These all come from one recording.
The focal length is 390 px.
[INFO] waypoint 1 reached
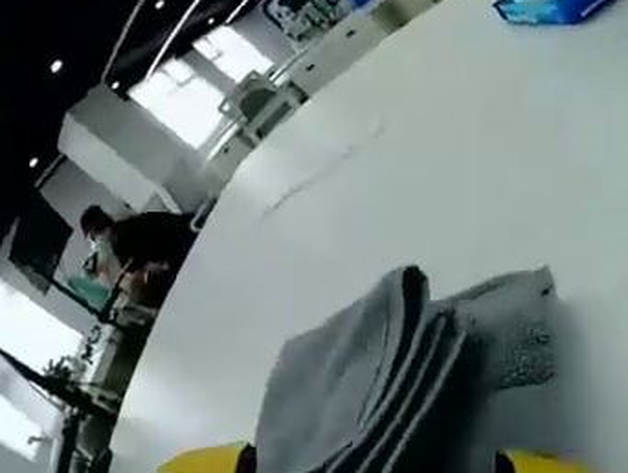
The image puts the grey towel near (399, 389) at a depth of 11.3 cm.
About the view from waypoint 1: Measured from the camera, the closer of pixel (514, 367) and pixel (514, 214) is pixel (514, 367).
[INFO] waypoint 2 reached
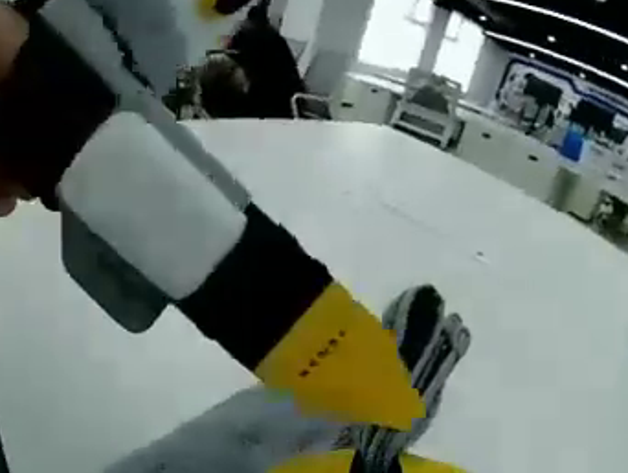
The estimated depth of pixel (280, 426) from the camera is 22.7 cm.
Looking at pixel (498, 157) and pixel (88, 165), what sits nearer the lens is pixel (88, 165).
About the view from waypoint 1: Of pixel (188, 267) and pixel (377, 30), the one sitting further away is pixel (377, 30).
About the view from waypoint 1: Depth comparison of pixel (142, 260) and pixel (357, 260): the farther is pixel (142, 260).
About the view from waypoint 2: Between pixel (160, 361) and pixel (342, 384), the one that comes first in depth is pixel (342, 384).
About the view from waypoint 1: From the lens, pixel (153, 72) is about 514.9 cm away.
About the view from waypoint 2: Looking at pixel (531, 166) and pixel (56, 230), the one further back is pixel (531, 166).
